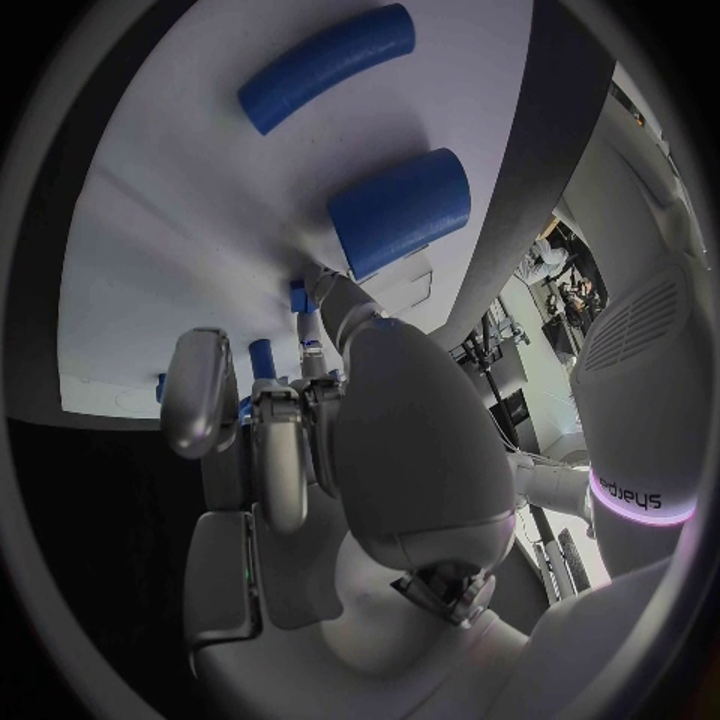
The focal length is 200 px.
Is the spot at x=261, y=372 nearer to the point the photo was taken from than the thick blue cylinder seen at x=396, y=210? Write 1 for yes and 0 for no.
0
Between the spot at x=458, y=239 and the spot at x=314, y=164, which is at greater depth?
spot at x=458, y=239
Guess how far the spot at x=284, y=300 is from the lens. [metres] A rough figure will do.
0.13
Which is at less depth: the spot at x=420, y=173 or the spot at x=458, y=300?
spot at x=420, y=173
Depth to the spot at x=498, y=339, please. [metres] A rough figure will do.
1.41
